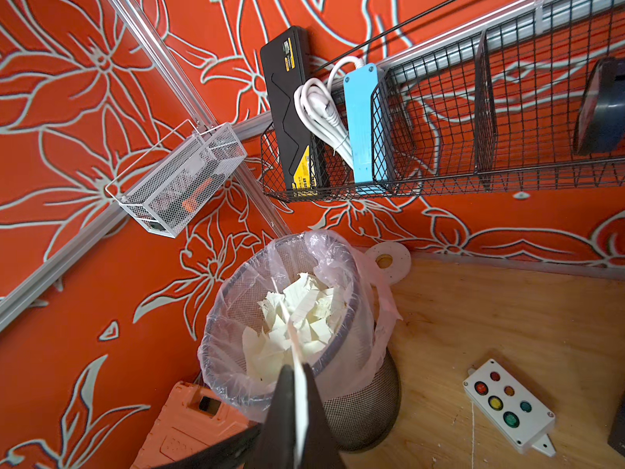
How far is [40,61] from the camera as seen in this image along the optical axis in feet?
1.451

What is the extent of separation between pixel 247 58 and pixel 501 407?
66.1cm

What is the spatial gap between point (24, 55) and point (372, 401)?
78.6 cm

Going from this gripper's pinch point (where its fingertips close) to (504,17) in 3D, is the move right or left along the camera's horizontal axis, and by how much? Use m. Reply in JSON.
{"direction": "right", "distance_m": 0.208}

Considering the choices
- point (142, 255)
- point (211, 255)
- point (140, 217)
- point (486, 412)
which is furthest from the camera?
point (211, 255)

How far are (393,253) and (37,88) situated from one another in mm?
785

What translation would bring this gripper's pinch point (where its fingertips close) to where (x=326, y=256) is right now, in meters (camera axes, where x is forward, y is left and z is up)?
(0.280, -0.024, 0.020)

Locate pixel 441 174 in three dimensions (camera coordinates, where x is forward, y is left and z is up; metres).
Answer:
(0.486, -0.230, 0.102)

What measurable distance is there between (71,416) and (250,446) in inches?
25.18

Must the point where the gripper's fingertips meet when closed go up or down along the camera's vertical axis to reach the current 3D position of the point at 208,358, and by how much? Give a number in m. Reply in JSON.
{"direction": "down", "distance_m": 0.100}

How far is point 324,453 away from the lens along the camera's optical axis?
61mm

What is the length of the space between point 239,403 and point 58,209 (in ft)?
1.646

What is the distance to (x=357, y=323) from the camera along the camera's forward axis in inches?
11.37

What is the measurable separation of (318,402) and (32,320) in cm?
64.5

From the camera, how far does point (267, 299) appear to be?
46.5 cm

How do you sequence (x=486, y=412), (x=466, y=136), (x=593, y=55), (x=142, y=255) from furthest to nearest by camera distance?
1. (x=142, y=255)
2. (x=466, y=136)
3. (x=486, y=412)
4. (x=593, y=55)

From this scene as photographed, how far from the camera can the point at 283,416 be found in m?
0.070

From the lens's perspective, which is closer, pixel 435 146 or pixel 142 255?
pixel 435 146

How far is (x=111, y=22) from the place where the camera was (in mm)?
523

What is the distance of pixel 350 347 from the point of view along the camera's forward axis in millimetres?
282

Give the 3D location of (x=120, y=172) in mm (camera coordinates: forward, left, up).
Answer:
(546, 421, 127)

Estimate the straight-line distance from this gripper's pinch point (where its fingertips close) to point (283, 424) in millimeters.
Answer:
29

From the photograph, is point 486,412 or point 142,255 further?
point 142,255

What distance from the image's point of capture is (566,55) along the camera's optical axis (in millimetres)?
311

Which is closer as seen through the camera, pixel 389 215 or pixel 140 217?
pixel 140 217

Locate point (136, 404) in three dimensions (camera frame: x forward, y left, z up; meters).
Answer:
(0.590, 0.409, -0.367)

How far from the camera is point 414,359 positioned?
48.6 cm
